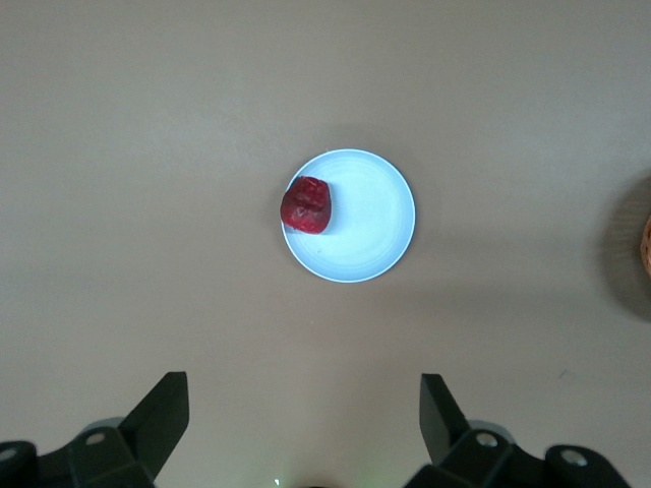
What's the distance from my viewpoint to the blue plate seen at (371, 218)? No need to be exact. Don't use digits. sixty centimetres
Work out how far the apple seen at (307, 203) is from the camera's viewpoint. No need to be exact. Don't use digits. fifty-four centimetres
Is the spot at (155, 230) nearer than 100 centimetres to the camera or not? Write 1 for yes and 0 for no. 1
What's the distance to the spot at (624, 286) from the camera position? No need to be exact. Don't use digits. sixty centimetres
So how far is the apple seen at (307, 203) from the blue plate seen at (371, 218)? No need to be exact. Don't use digits. eleven centimetres
Tell me the distance between the camera and the spot at (363, 321). No need to be exact. Don't use digits. sixty-three centimetres
